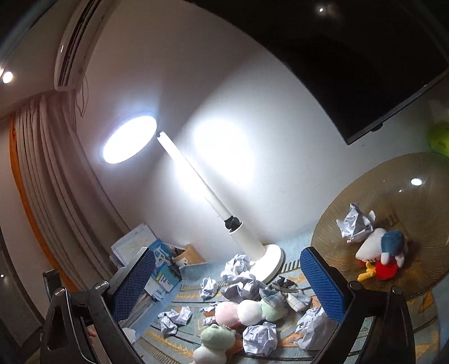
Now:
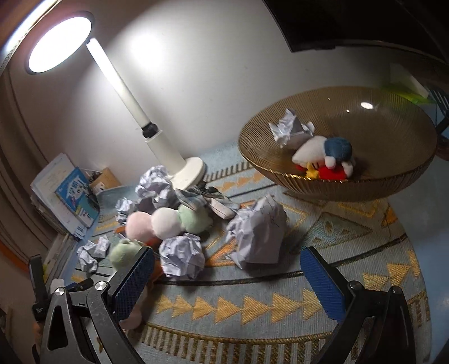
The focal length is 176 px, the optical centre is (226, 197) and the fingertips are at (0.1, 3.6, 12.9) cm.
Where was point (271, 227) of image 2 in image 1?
[328, 326]
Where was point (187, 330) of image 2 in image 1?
out of view
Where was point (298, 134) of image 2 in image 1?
[360, 233]
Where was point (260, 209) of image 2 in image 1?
[321, 314]
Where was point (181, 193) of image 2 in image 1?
[263, 292]
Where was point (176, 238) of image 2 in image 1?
[257, 327]
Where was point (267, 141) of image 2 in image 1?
[336, 237]
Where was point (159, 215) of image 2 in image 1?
[244, 307]
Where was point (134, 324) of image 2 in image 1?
out of view
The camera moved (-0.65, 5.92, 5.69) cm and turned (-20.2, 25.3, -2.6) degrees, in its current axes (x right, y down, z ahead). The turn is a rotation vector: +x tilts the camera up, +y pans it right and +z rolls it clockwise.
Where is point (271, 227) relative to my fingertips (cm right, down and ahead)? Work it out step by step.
Match in image 1: (328, 326)
Lens distortion: too large to triangulate
Depth ≈ 14.5 cm
Right of the camera ≈ 3.8 cm
Down from the camera ≈ 2.6 cm
Offset = (right, down, depth) - fingertips = (3.8, 2.6, 14.5) - (0.1, 3.6, 12.9) = (3.7, -1.0, 1.6) cm
Between the fingers? no
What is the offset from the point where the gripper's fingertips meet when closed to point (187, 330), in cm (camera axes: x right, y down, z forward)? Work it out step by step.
Match in image 1: out of view, so can't triangulate
Depth ≈ 13.7 cm
Right of the camera ≈ -3.9 cm
Down from the camera ≈ 13.5 cm
Offset = (right, down, depth) - fingertips = (-3.9, 13.5, 13.7) - (0.1, 3.6, 12.9) = (-4.0, 9.9, 0.8) cm
Between the fingers? no
